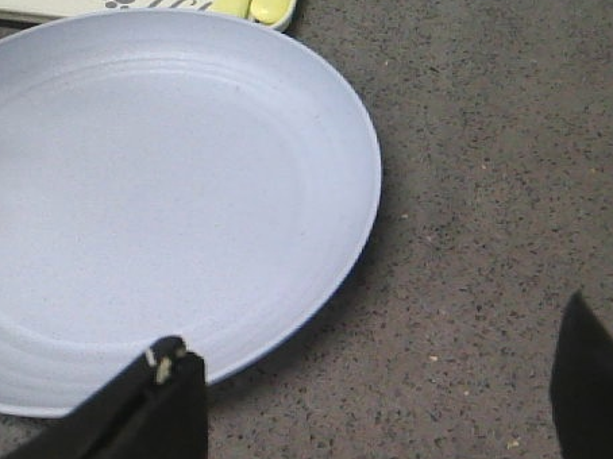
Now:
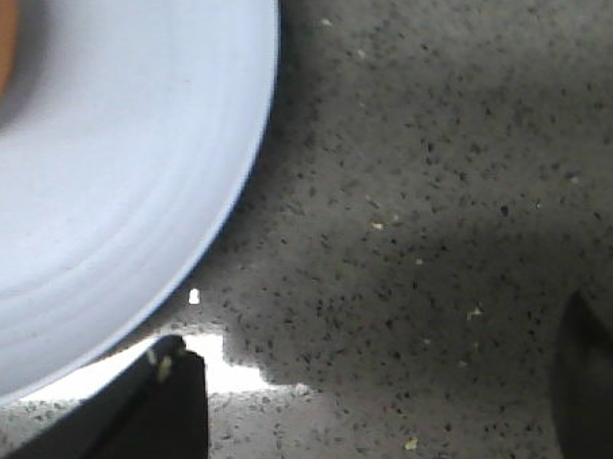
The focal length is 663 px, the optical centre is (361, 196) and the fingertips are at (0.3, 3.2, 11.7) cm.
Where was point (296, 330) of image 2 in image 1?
[355, 433]
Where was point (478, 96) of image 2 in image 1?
[516, 279]
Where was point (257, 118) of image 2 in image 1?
[355, 248]
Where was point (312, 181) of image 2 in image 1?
[384, 318]
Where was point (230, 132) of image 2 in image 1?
[331, 261]
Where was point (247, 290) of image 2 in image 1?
[319, 393]
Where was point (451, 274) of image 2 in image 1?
[493, 408]
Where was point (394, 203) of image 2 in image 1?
[448, 344]
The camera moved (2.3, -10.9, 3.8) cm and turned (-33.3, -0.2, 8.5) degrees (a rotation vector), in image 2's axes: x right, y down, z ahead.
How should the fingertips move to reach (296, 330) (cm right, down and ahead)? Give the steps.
Same point in image 1: (355, 433)
Lens distortion: small
Corrected for the turn = (355, 433) rotated by (33.3, 0.2, -8.5) degrees = (363, 35)
Parallax in y = 35 - 330 = -295 px
Pixels from centre = 35 - 196 = -161 px
Depth = (focal length * move down - pixels from centre * move ahead) / parallax = (663 * (-10.9) - (-161) * 3.8) / (-295) = (-7226.7 - (-611.8)) / (-295) = -6614.9 / (-295) = 22.4 cm
Right of the camera = (x - centre x) * depth / focal length = (296 - 361) * 22.4 / 663 = -2.2 cm
Down from the camera = (y - centre y) * depth / focal length = (330 - 196) * 22.4 / 663 = 4.5 cm
From the fingertips = (right, down, depth) - fingertips = (-2.2, 4.5, 22.4) - (0.3, 3.2, 11.7) = (-2.5, 1.3, 10.7) cm
Between the fingers? no
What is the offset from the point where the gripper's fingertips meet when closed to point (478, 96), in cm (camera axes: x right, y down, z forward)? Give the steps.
Same point in image 1: (516, 279)
Lens distortion: small
Corrected for the turn = (516, 279) rotated by (33.3, 0.2, -8.5) degrees = (517, -157)
Parallax in y = -157 - 96 = -253 px
Pixels from centre = -157 - 196 = -353 px
Depth = (focal length * move down - pixels from centre * move ahead) / parallax = (663 * (-10.9) - (-353) * 3.8) / (-253) = (-7226.7 - (-1341.4)) / (-253) = -5885.3 / (-253) = 23.3 cm
Right of the camera = (x - centre x) * depth / focal length = (478 - 361) * 23.3 / 663 = 4.1 cm
Down from the camera = (y - centre y) * depth / focal length = (96 - 196) * 23.3 / 663 = -3.5 cm
From the fingertips = (right, down, depth) - fingertips = (4.1, -3.5, 23.3) - (0.3, 3.2, 11.7) = (3.8, -6.7, 11.6) cm
Between the fingers? no
